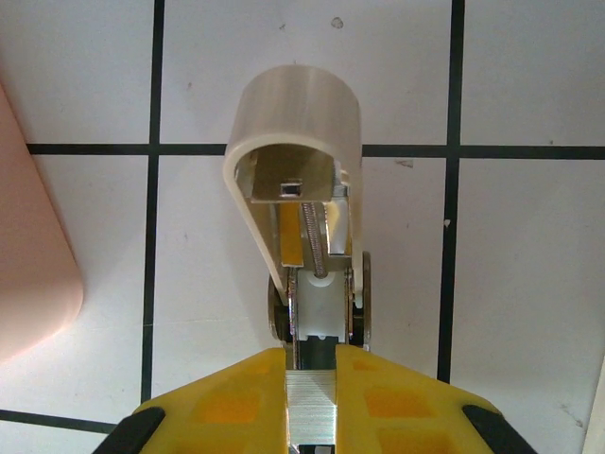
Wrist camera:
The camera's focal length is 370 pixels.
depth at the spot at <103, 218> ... 13.3 cm
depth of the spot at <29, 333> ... 10.9 cm
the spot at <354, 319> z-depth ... 9.9 cm
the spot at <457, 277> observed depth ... 11.5 cm
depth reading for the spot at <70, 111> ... 13.5 cm
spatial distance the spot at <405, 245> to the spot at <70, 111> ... 12.8 cm
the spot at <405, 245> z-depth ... 11.7 cm
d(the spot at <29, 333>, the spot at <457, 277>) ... 12.9 cm
